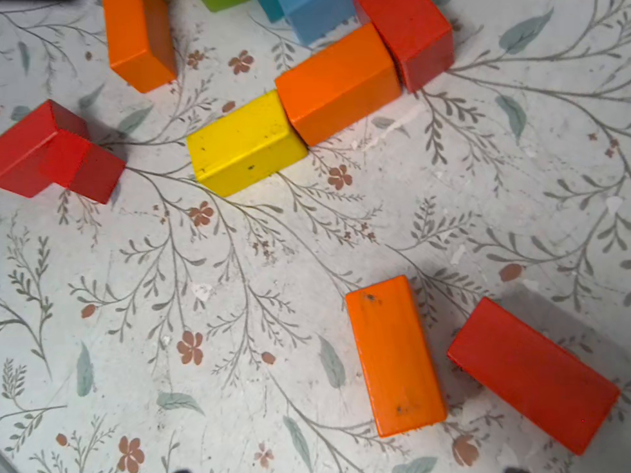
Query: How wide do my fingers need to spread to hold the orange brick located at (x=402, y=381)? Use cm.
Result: about 2.9 cm
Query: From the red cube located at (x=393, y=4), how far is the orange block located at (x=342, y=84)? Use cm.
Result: about 4.8 cm
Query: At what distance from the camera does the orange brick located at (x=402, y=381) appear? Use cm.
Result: about 18.3 cm
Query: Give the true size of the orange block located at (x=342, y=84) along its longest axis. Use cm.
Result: about 6.0 cm
